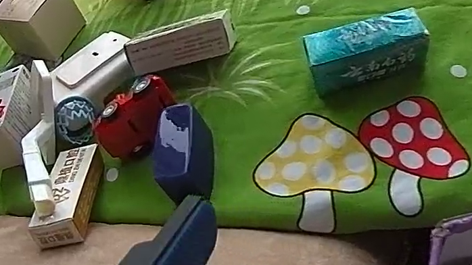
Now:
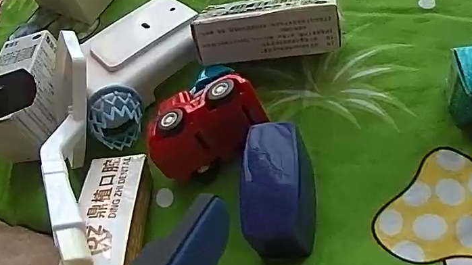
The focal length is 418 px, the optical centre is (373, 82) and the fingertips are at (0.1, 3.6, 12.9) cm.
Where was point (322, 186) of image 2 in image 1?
[218, 151]
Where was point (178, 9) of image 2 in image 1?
[119, 40]
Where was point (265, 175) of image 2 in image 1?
[171, 142]
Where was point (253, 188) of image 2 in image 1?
[162, 152]
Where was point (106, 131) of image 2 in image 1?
[70, 132]
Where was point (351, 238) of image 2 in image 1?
[238, 185]
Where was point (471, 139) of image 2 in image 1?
[330, 105]
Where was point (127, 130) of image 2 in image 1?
[86, 131]
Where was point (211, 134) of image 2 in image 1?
[139, 120]
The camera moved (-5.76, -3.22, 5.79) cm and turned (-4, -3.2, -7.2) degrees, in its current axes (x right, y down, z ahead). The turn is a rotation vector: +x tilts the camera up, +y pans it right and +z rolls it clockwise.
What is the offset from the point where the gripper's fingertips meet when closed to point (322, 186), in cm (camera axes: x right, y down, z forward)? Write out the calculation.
Same point in image 1: (218, 151)
Lens distortion: large, but it has little effect on this depth
Without the rotation = (218, 151) rotated by (4, 3.2, 7.2) degrees = (240, 102)
Shift in y = 102 − 186 = -84 px
Pixels from centre = 102 − 82 = 20 px
Depth = (focal length × move down − pixels from centre × move ahead) ÷ shift = (418 × (-3.22) − 20 × 5.79) ÷ (-84) = (-1345.96 − 115.8) ÷ (-84) = -1461.76 ÷ (-84) = 17.4 cm
Right of the camera ≈ -2.2 cm
Down from the camera ≈ 4.5 cm
Offset = (right, down, depth) − fingertips = (-2.2, 4.5, 17.4) − (0.1, 3.6, 12.9) = (-2.3, 0.9, 4.5) cm
Would the fingertips close on that exact spot? no
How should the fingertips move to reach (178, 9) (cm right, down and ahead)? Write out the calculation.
Same point in image 1: (119, 40)
Lens distortion: too large to triangulate
Estimated depth ≈ 22.7 cm
Right of the camera ≈ -11.6 cm
Down from the camera ≈ -4.4 cm
Offset = (right, down, depth) − fingertips = (-11.6, -4.4, 22.7) − (0.1, 3.6, 12.9) = (-11.7, -8.0, 9.8) cm
Would the fingertips close on that exact spot? no
